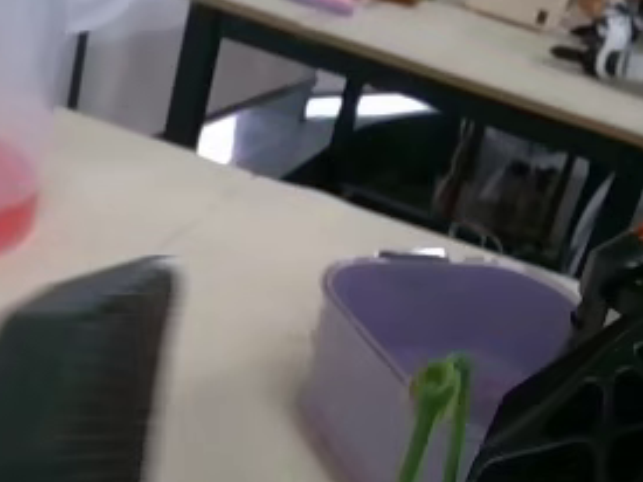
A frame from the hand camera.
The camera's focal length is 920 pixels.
The point at column 52, row 195 is at a depth of 614 mm.
The point at column 197, row 38 is at a depth of 1383 mm.
The point at column 298, row 202 is at a depth of 716 mm.
The point at column 202, row 230 is at a depth of 620 mm.
The point at column 372, row 279 is at a depth of 466 mm.
The point at column 61, row 214 is at a depth of 592 mm.
The camera depth at the point at column 590, row 148 is 1269 mm.
